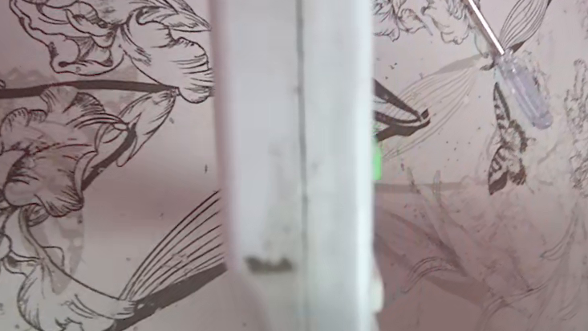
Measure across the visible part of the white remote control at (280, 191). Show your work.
Real size ≈ 1.7 cm
Endpoints: (222, 194), (374, 188)
Apparent size = sqrt((374 - 222)^2 + (194 - 188)^2) = 152 px
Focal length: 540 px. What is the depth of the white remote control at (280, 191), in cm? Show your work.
Distance = focal length * real size / apparent size = 540 * 1.7 / 152 = 6.0 cm
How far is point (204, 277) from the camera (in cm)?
24.2
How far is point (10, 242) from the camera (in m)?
0.197
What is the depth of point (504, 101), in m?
0.448
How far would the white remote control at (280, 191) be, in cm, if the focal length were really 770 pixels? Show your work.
Distance = focal length * real size / apparent size = 770 * 1.7 / 152 = 8.6 cm
